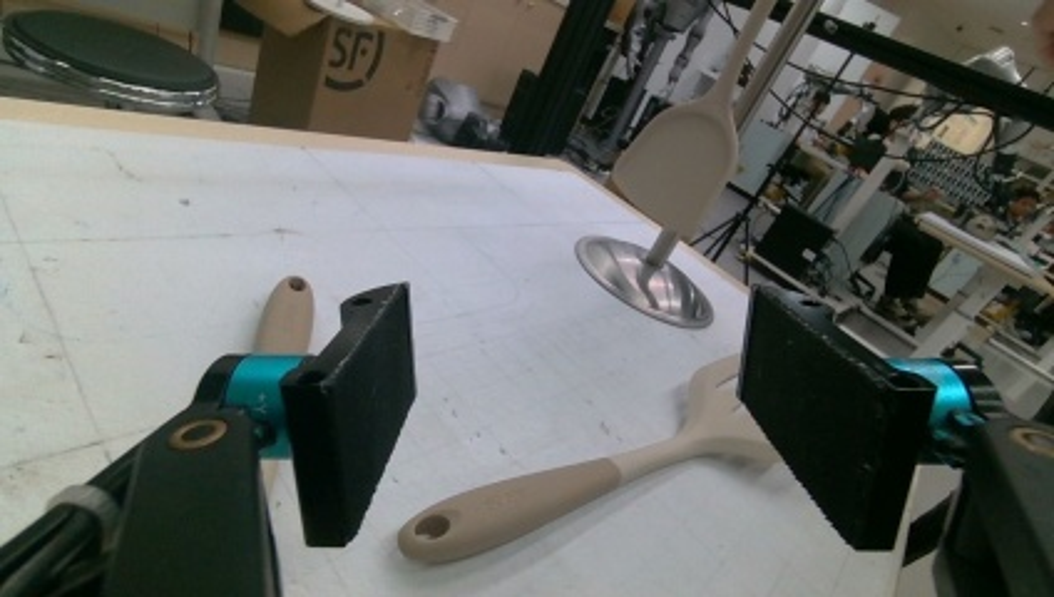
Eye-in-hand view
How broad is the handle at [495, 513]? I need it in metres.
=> ~0.021m
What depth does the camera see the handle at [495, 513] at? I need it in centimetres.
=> ~20.6cm
